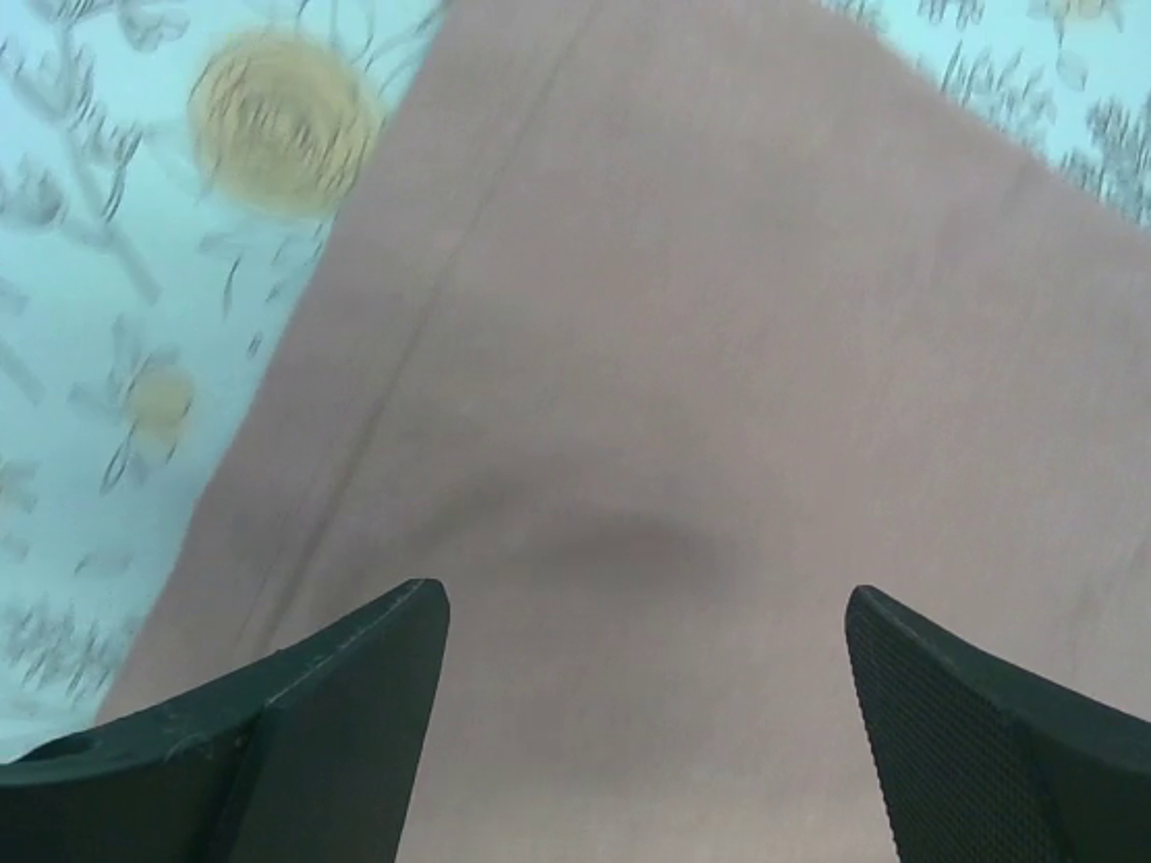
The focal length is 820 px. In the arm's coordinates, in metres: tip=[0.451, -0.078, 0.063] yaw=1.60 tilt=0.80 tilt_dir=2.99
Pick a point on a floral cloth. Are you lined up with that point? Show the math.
Floral cloth: at (187, 144)
Where the gripper would land if lowered vertically: (606, 562)
Gap right in the image ≈ -0.090 m
Gap up in the image ≈ 0.092 m
Image right, in the arm's axes = (cos(yaw), sin(yaw)) = (cos(1.60), sin(1.60)) = (-0.029, 1.000)
Image up, in the arm's axes = (-sin(yaw), cos(yaw)) = (-1.000, -0.029)
Move = gap right · image right + gap up · image up = -0.090 · (-0.029, 1.000) + 0.092 · (-1.000, -0.029) = (-0.089, -0.093) m
New position = tip + move = (0.451, -0.078) + (-0.089, -0.093) = (0.362, -0.171) m
Length of the move = √((-0.089)² + (-0.093)²) = 0.129 m
Lined up (within 0.02 m)? 0.129 ≥ 0.02, so no
